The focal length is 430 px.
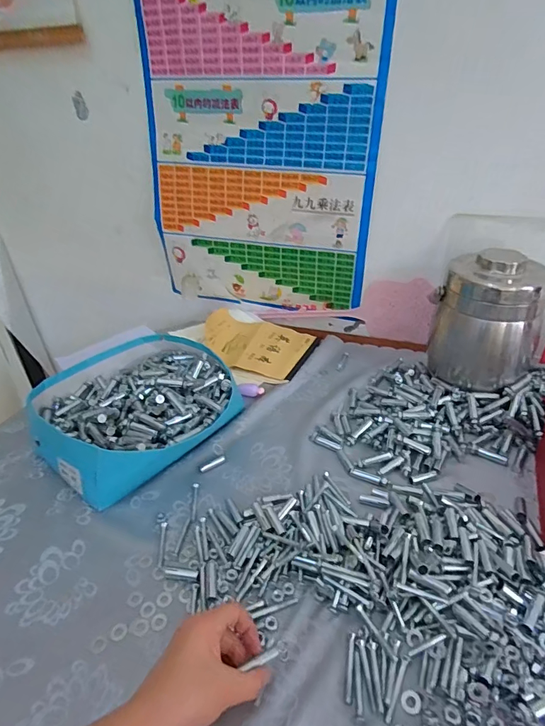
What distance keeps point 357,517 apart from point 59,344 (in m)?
1.110

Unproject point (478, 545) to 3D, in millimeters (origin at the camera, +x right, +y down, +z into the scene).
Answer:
(228, 203, 477)

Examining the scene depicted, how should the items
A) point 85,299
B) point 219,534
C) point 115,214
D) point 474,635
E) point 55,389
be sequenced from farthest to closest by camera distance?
1. point 85,299
2. point 115,214
3. point 55,389
4. point 219,534
5. point 474,635

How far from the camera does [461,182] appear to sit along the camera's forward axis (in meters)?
0.750

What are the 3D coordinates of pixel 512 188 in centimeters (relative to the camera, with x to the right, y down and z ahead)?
(41.4, -30.1, 74.2)

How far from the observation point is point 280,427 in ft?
2.268

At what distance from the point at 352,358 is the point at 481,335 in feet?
0.806

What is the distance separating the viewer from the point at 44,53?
857 mm

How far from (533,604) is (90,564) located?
1.570 ft

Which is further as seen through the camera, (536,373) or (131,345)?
(131,345)

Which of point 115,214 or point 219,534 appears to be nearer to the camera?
point 219,534

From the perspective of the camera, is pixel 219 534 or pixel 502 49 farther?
pixel 502 49

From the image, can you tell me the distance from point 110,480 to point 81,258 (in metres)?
0.858

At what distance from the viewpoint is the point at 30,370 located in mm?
1310

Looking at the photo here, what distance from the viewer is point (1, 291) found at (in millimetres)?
1217

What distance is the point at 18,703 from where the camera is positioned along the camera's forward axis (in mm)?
385

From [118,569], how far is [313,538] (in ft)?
0.744

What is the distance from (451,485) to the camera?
1.906ft

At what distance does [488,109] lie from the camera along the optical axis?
69.3 centimetres

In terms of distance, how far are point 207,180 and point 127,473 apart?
0.607 m

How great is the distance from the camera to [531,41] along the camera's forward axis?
63.5 centimetres

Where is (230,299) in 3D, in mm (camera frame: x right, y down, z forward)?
(-100, -150, 1018)

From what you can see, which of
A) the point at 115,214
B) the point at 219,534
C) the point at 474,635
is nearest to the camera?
the point at 474,635
